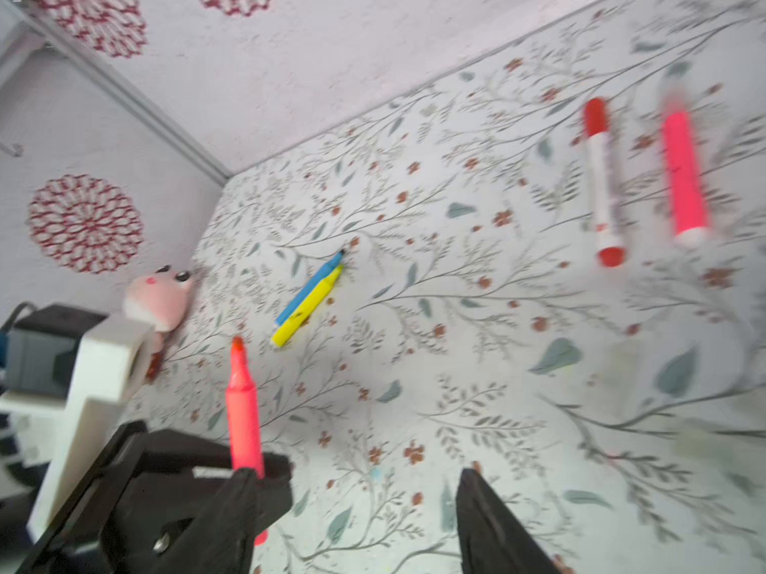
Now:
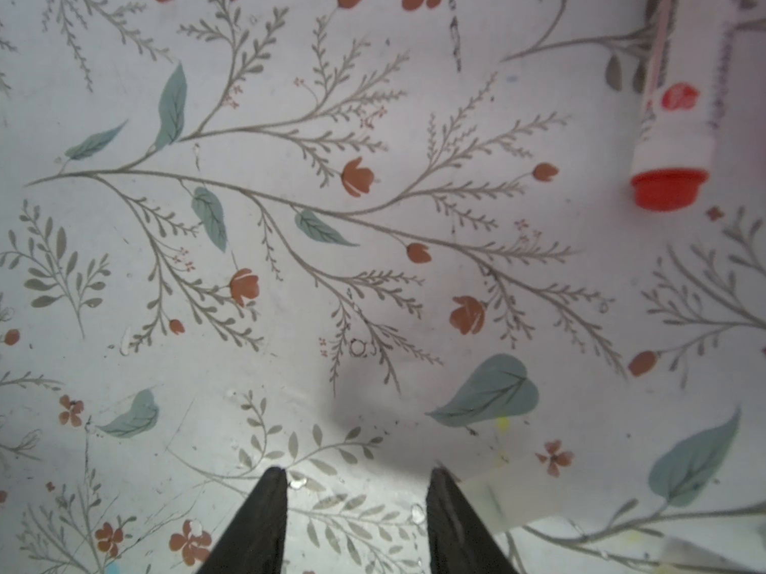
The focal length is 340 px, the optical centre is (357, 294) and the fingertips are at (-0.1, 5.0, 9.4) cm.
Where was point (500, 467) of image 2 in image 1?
[569, 390]
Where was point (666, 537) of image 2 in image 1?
[677, 416]
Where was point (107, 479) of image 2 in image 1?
[376, 424]
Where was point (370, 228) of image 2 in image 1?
[491, 299]
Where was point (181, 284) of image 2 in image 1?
[413, 334]
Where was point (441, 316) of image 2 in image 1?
[527, 326]
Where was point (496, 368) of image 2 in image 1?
[558, 344]
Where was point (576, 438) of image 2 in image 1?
[606, 370]
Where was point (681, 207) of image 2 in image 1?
[623, 262]
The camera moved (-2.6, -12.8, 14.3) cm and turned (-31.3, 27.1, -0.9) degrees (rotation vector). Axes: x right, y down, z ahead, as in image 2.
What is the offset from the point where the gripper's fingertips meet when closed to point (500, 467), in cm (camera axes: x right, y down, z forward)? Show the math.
In image 1: (569, 390)
Lens distortion: small
With the camera's turn undone = (569, 390) rotated by (31.3, -27.1, 0.9) degrees = (383, 198)
Parallax in y = 198 − 467 = -269 px
Pixels from centre = 198 − 294 = -96 px
Depth = (focal length × move down − pixels from centre × move ahead) ÷ parallax = (340 × (-12.8) − (-96) × 14.3) ÷ (-269) = (-4352 − (-1372.8)) ÷ (-269) = -2979.2 ÷ (-269) = 11.1 cm
Right of the camera ≈ 4.7 cm
Down from the camera ≈ 5.3 cm
Offset = (right, down, depth) − fingertips = (4.7, 5.3, 11.1) − (-0.1, 5.0, 9.4) = (4.8, 0.3, 1.7) cm
Between the fingers? maybe
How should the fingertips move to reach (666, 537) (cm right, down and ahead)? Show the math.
In image 1: (677, 416)
Lens distortion: small
With the camera's turn undone = (677, 416) rotated by (31.3, -27.1, 0.9) degrees = (449, 218)
Parallax in y = 218 − 537 = -319 px
Pixels from centre = 218 − 294 = -76 px
Depth = (focal length × move down − pixels from centre × move ahead) ÷ parallax = (340 × (-12.8) − (-76) × 14.3) ÷ (-319) = (-4352 − (-1086.8)) ÷ (-319) = -3265.2 ÷ (-319) = 10.2 cm
Right of the camera ≈ 9.3 cm
Down from the camera ≈ 6.9 cm
Offset = (right, down, depth) − fingertips = (9.3, 6.9, 10.2) − (-0.1, 5.0, 9.4) = (9.4, 1.9, 0.8) cm
Between the fingers? no
